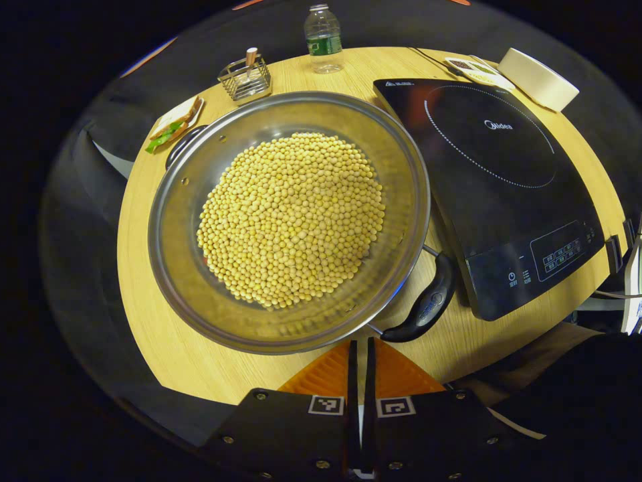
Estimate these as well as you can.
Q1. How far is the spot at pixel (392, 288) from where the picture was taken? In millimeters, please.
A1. 123 millimeters

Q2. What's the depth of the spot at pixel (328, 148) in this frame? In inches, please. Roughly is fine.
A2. 8 inches

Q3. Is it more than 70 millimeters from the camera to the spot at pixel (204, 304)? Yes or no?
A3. Yes

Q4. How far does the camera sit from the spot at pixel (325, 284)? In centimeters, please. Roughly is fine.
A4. 18 centimeters

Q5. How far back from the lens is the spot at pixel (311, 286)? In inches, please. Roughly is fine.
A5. 7 inches

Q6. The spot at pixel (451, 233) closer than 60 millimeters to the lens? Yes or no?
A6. No

